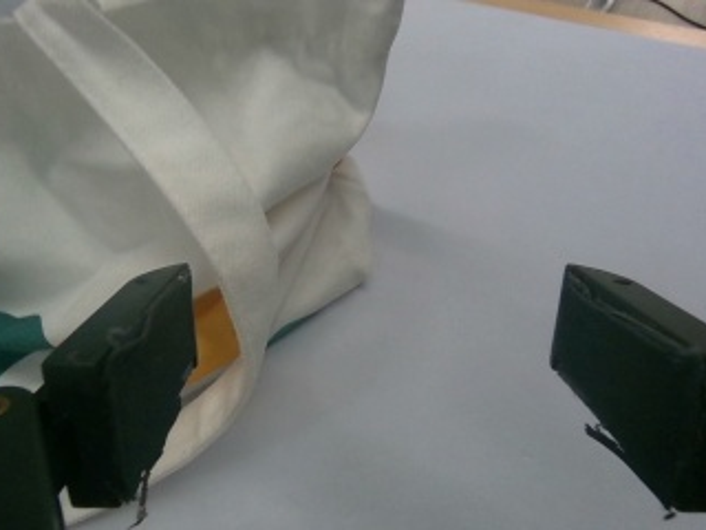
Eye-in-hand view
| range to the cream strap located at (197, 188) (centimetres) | 13.5 |
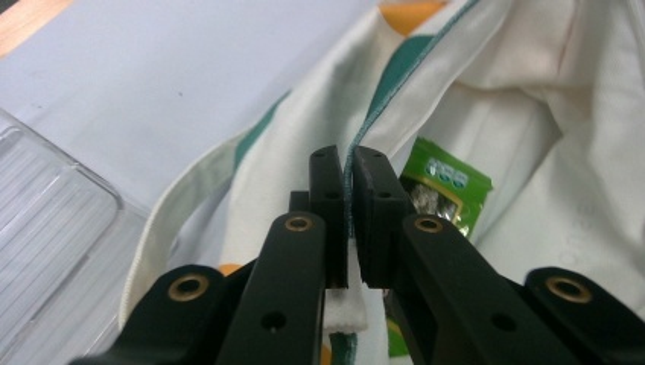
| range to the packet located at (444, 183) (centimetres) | 21.8 |
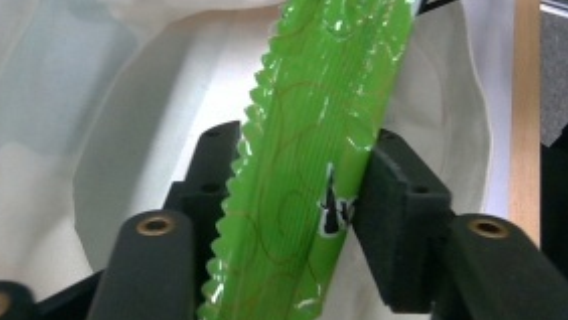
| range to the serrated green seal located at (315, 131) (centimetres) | 8.5 |
